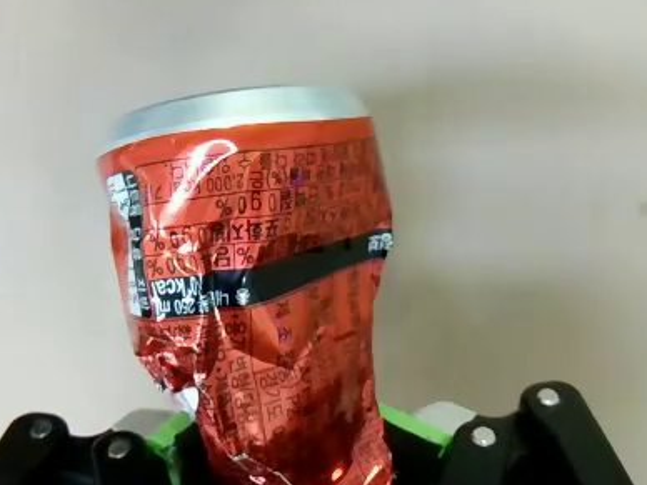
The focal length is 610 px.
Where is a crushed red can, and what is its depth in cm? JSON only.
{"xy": [254, 217], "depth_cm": 9.5}
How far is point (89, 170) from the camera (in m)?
0.185
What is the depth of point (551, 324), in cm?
15.0
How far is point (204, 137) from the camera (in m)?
0.094
